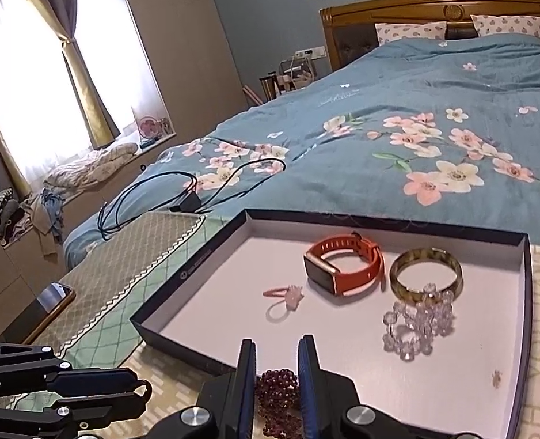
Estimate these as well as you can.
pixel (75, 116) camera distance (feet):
7.4
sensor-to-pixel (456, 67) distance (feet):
4.3
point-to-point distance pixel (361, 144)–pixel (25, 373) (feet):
2.1
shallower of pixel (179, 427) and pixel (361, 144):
pixel (179, 427)
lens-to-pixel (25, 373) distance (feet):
0.6
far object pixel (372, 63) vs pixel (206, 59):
pixel (206, 59)
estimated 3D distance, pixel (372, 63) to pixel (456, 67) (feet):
1.5
